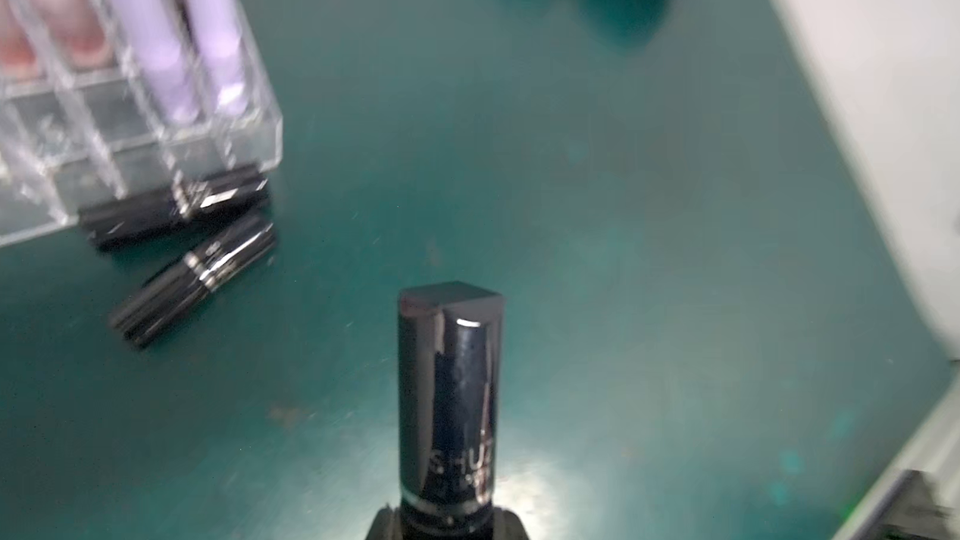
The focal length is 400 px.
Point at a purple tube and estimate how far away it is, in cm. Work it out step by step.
Location: (163, 49)
Endpoints: (131, 46), (175, 26)
Size in pixels = √((175 - 131)² + (46 - 26)²) = 48 px
True size ≈ 1.8 cm
Depth = focal length · true size / size in pixels = 400 · 1.8 / 48 = 15.0 cm
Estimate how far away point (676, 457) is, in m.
0.28
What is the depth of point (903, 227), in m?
0.45
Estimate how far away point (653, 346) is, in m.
0.29
